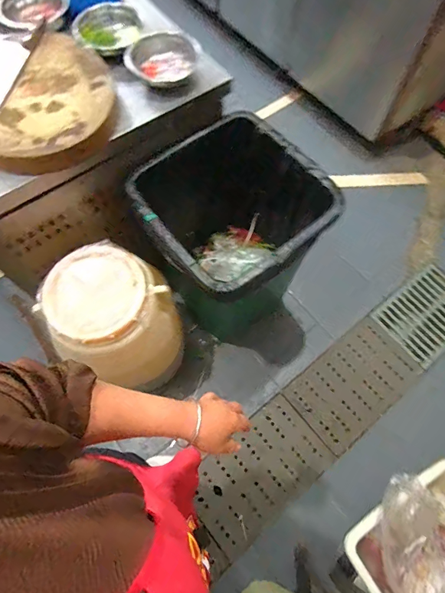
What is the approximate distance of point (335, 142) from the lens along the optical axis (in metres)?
1.901

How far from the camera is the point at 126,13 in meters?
0.975

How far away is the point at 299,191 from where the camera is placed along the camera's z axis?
1.172 metres

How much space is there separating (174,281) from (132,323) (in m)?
0.455

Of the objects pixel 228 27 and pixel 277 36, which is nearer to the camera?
pixel 277 36

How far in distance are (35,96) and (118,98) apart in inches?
7.66

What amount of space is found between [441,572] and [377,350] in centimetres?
74.3

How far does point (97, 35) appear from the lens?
96.9cm

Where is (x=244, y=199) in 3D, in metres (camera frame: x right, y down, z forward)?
(0.081, -0.366, 1.390)

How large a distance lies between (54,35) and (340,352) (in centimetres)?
135.6

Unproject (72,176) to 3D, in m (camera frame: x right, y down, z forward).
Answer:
(-0.360, -0.288, 0.883)

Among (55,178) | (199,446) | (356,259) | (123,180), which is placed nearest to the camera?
(199,446)

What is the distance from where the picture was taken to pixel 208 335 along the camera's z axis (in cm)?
146.8

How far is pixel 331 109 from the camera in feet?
6.259

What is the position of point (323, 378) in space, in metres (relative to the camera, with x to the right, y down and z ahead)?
(0.388, 0.317, 1.420)

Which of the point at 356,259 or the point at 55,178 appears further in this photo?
the point at 356,259

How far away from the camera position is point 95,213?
104.0 cm

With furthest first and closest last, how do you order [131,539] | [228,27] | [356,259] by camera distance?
[228,27]
[356,259]
[131,539]

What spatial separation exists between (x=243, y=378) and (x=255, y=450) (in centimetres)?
27.7

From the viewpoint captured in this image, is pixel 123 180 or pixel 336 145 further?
pixel 336 145

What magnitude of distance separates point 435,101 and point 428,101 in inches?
1.20

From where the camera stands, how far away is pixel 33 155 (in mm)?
794

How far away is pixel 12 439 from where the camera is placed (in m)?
0.230
